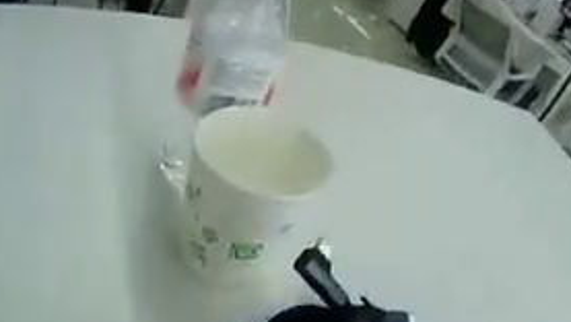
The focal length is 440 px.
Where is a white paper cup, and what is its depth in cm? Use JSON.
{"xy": [258, 170], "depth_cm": 20.9}
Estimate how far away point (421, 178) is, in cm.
42.5
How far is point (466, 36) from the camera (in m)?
2.37
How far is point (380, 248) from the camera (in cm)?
32.8
